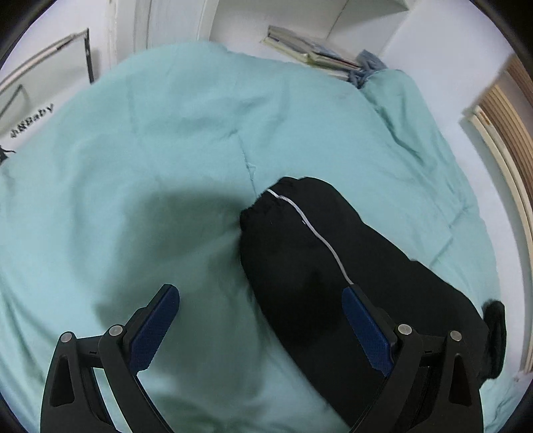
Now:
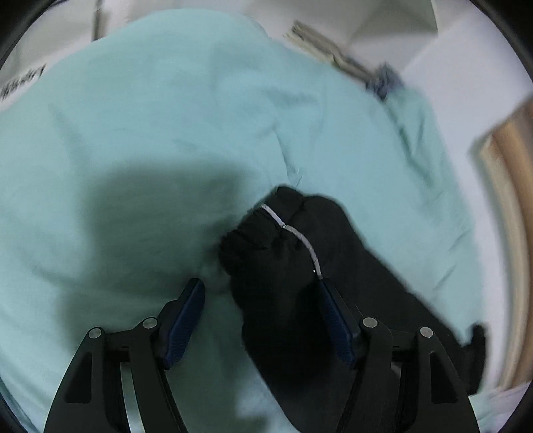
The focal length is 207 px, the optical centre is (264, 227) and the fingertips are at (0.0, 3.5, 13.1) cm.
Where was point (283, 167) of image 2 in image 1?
[242, 162]
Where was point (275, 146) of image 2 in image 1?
[236, 146]
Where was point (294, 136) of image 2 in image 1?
[252, 135]
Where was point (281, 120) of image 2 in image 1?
[240, 124]
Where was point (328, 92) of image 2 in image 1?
[291, 90]
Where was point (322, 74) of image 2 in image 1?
[282, 76]
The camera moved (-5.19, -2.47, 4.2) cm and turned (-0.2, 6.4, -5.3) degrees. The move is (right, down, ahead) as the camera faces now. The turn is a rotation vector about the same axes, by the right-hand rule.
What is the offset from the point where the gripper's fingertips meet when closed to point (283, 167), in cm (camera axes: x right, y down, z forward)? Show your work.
In image 1: (242, 162)
Lens distortion: small
Corrected for the turn = (242, 162) rotated by (0.2, -6.4, 5.3) degrees = (225, 157)
Parallax in x = 225 - 283 = -58 px
Pixels from centre = 225 - 264 = -39 px
Depth = (focal length * move right - pixels from centre * move ahead) / parallax = (207 * (-5.19) - (-39) * 4.2) / (-58) = (-1074.33 - (-163.8)) / (-58) = -910.53 / (-58) = 15.7 cm
Right of the camera: about 1.5 cm
Down from the camera: about -4.7 cm
Offset = (right, down, depth) - fingertips = (1.5, -4.7, 15.7) - (0.0, 3.5, 13.1) = (1.5, -8.2, 2.6) cm
Between the fingers? no
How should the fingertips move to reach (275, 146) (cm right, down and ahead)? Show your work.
In image 1: (236, 146)
Lens distortion: small
Corrected for the turn = (236, 146) rotated by (0.2, -6.4, 5.3) degrees = (220, 140)
Parallax in x = 220 - 275 = -55 px
Pixels from centre = 220 - 264 = -44 px
Depth = (focal length * move right - pixels from centre * move ahead) / parallax = (207 * (-5.19) - (-44) * 4.2) / (-55) = (-1074.33 - (-184.8)) / (-55) = -889.53 / (-55) = 16.2 cm
Right of the camera: about 1.0 cm
Down from the camera: about -6.6 cm
Offset = (right, down, depth) - fingertips = (1.0, -6.6, 16.2) - (0.0, 3.5, 13.1) = (1.0, -10.1, 3.1) cm
Between the fingers? no
